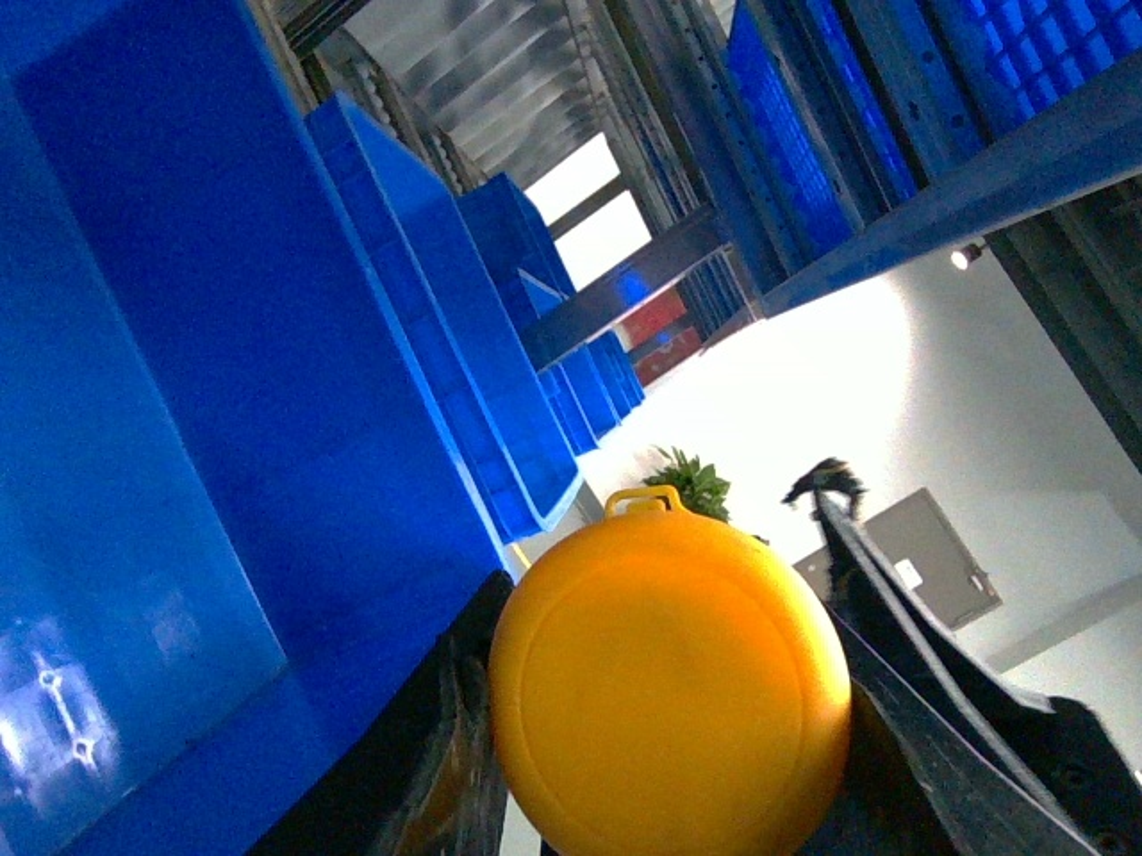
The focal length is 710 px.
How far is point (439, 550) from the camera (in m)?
0.458
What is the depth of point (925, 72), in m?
0.368
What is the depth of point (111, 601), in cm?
37.1
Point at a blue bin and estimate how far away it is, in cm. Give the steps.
Location: (529, 503)
Edge pixels: (354, 106), (553, 525)
Apparent span = sqrt((553 - 354)^2 + (525 - 106)^2) = 464 px
Real span: about 42.7 cm
Distance = focal length * real span / apparent span = 710 * 42.7 / 464 = 65.3 cm
